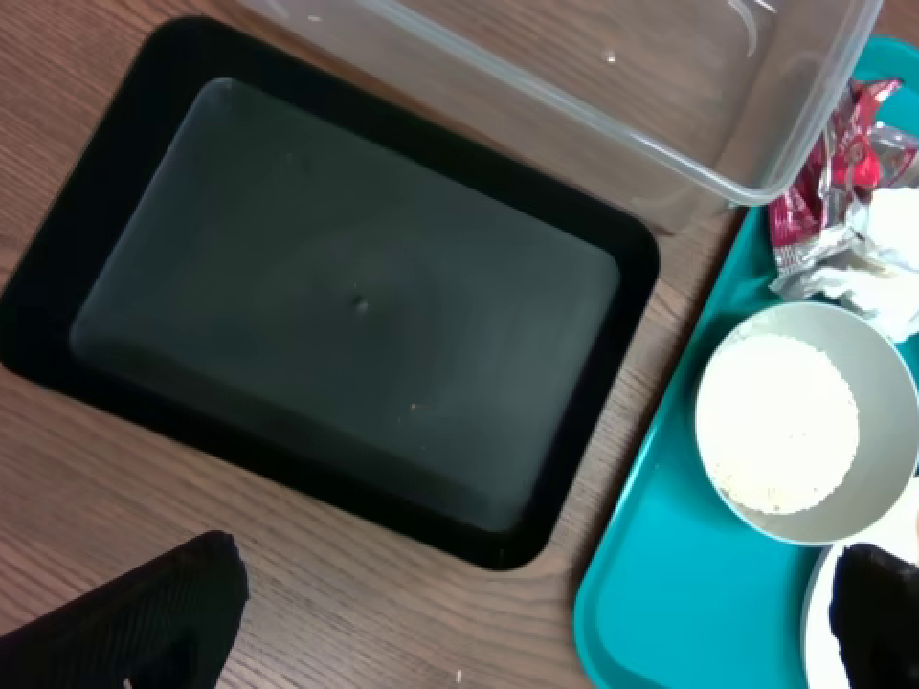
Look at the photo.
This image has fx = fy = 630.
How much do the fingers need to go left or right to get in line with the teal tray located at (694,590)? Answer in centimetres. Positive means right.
+8.4
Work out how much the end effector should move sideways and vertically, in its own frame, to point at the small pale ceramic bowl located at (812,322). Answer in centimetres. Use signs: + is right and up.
[+14.4, -6.1]
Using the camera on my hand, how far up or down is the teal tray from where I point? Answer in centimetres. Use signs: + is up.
-19.6
